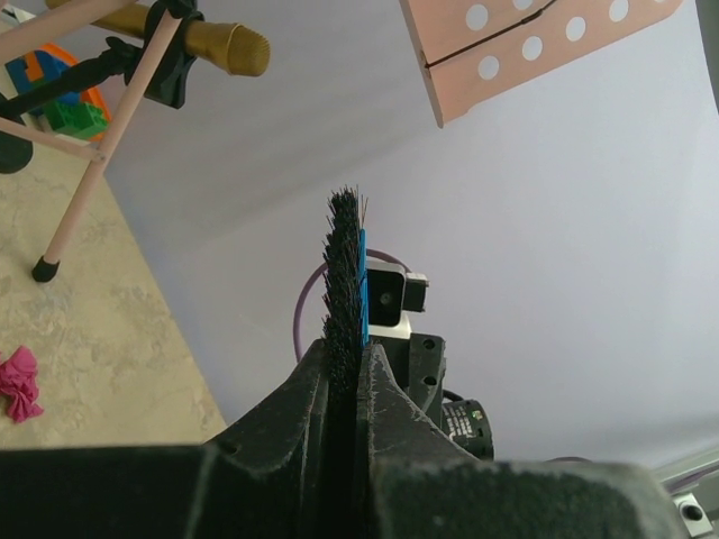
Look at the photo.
Please tell me the depth of point (345, 133) as seen from the camera. Roughly is fine.
28 inches.
Is point (642, 346) more remote from the camera than point (132, 353)? Write 1 for yes and 0 for no.
1
Guess how far point (560, 364) is from the lens. Roughly is fine.
30 inches.
